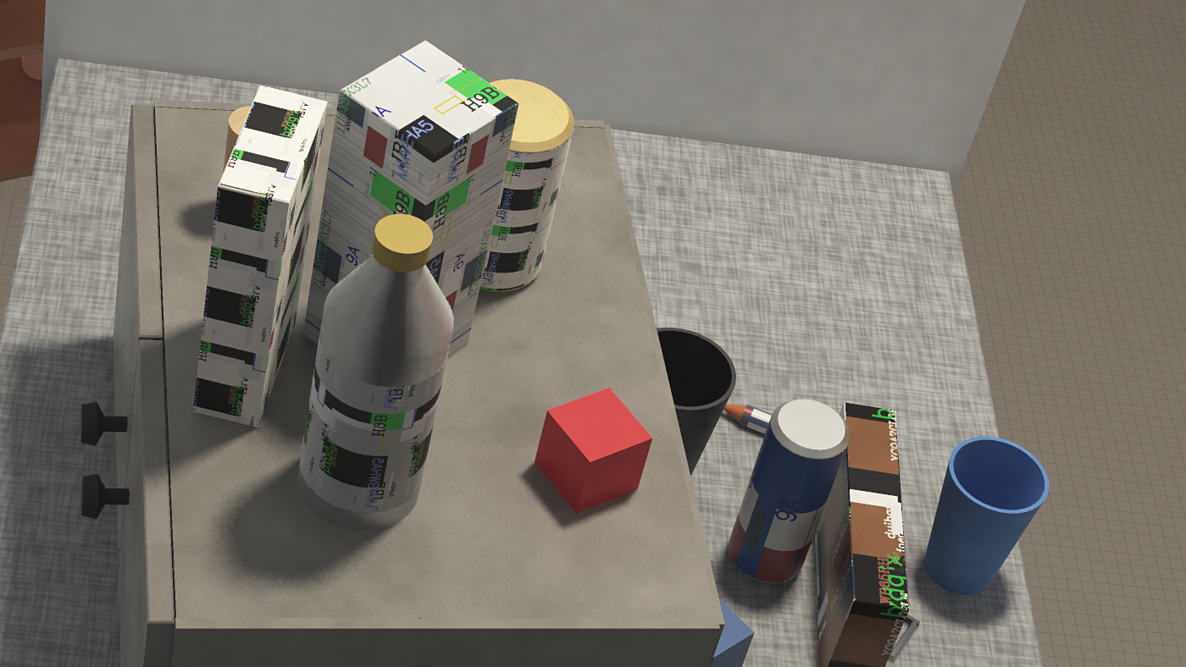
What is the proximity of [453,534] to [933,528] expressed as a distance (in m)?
0.449

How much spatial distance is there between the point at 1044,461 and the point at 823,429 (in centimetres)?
149.4

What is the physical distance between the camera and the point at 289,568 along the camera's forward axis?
1389 millimetres

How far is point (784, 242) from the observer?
1.992 m

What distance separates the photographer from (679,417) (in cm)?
169.1

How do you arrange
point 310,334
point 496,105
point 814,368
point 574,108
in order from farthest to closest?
point 574,108 > point 814,368 > point 310,334 > point 496,105

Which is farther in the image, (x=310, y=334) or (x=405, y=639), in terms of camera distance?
(x=310, y=334)

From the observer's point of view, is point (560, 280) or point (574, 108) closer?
point (560, 280)

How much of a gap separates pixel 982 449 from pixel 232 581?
588 millimetres

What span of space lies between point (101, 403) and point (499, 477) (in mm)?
394

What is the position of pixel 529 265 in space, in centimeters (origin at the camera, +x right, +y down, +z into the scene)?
(-3.9, -4.2, 156.6)

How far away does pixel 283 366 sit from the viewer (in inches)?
58.93

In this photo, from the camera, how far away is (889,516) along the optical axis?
1.677 metres

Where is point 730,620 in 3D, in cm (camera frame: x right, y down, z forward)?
(8.9, 18.6, 165.6)

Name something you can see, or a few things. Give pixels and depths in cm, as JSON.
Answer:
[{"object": "hex key", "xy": [904, 636], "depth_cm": 171.7}, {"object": "box", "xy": [418, 167], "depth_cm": 137.8}]

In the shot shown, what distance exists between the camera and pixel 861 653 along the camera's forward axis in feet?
5.427

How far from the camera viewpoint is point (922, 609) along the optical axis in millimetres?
1744

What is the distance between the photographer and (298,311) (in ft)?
5.026
